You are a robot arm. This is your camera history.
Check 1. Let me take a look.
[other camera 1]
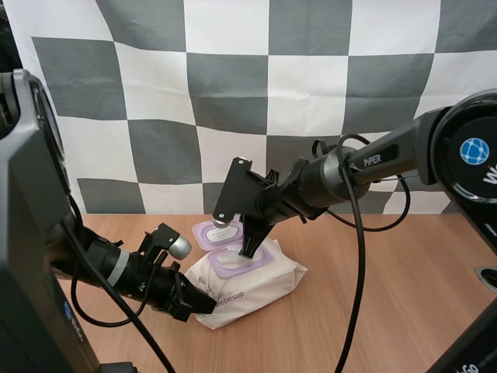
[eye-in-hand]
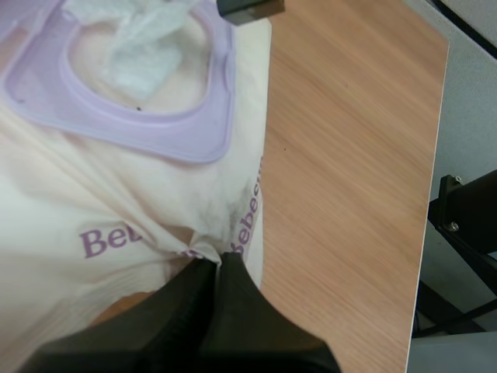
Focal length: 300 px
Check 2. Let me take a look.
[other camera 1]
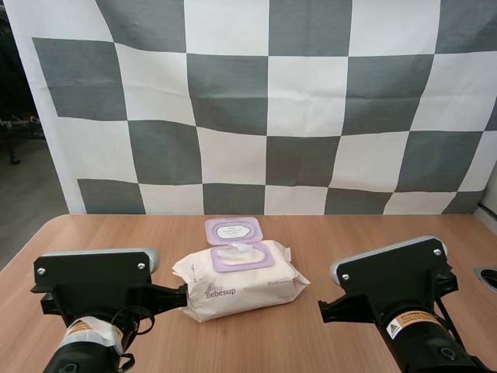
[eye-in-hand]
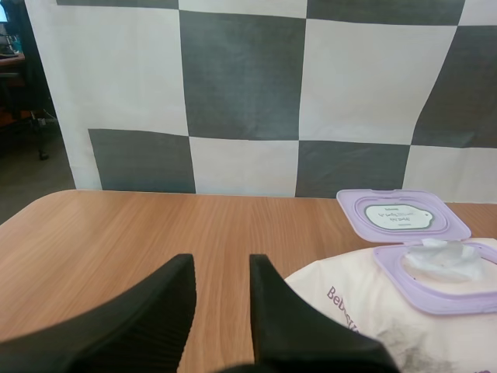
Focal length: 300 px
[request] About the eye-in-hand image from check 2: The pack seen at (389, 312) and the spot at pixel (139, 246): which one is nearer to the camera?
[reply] The pack seen at (389, 312) is closer to the camera.
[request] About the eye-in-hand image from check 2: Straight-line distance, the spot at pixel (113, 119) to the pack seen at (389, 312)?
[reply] Straight line: 40.9 cm.
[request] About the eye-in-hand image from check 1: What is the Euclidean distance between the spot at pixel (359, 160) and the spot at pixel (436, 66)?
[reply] Around 32.6 cm, point to point.
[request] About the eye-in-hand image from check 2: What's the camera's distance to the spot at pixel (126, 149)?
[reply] The spot at pixel (126, 149) sits about 44.8 cm away.
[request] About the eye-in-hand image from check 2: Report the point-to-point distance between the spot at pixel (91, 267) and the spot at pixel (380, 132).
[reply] Straight line: 39.0 cm.
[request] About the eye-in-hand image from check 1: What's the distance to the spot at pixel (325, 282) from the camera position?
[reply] It's roughly 19.6 cm from the lens.
